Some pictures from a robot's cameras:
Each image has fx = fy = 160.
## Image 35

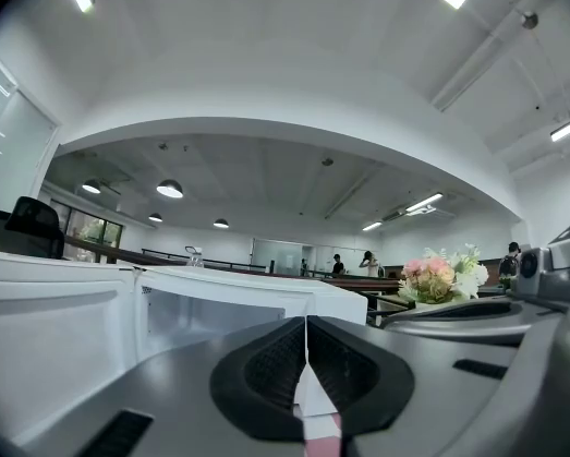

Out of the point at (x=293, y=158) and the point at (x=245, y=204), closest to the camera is the point at (x=293, y=158).
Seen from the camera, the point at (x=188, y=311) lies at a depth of 0.46 m.
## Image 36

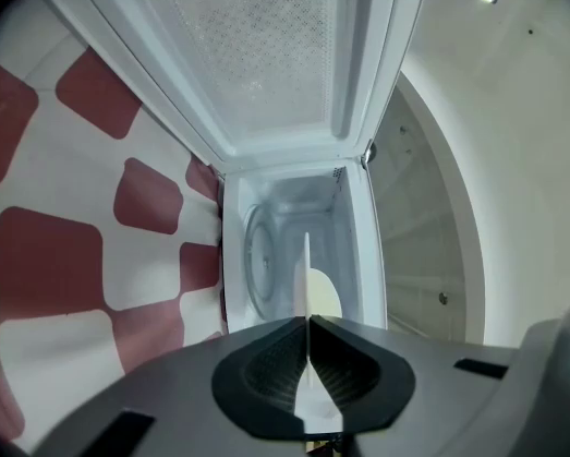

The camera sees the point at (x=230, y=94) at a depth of 0.14 m.
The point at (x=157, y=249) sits 0.16 m from the camera.
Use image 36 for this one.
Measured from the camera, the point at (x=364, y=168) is 0.24 m away.
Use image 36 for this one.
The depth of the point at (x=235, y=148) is 0.22 m.
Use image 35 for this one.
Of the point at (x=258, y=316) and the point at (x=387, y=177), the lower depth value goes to the point at (x=258, y=316).
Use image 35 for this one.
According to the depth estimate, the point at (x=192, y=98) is 1.28 m from the camera.
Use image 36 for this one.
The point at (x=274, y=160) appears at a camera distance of 0.25 m.
